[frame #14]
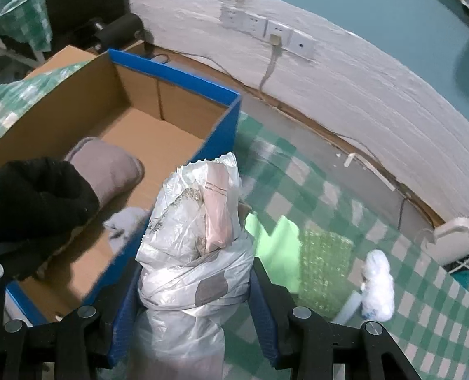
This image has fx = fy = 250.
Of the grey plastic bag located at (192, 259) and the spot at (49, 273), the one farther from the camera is the spot at (49, 273).
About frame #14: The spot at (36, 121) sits 24.9cm from the camera.
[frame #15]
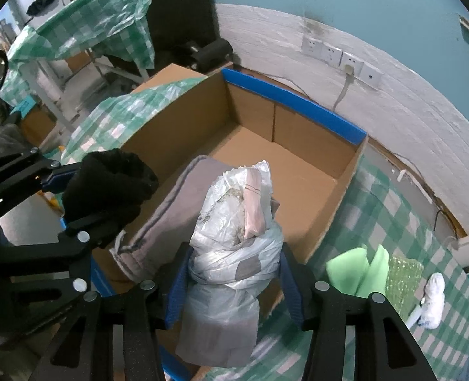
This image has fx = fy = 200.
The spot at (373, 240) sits 22.1cm from the camera.
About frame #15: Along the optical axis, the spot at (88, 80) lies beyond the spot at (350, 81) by 74.4cm.
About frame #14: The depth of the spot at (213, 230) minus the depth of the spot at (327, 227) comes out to -23.7cm.
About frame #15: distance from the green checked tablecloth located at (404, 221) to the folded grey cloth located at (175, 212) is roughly 34.1cm
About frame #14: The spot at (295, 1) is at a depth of 58.3cm.
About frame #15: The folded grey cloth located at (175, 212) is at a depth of 24.4cm.
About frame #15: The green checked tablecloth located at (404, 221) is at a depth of 22.4cm.
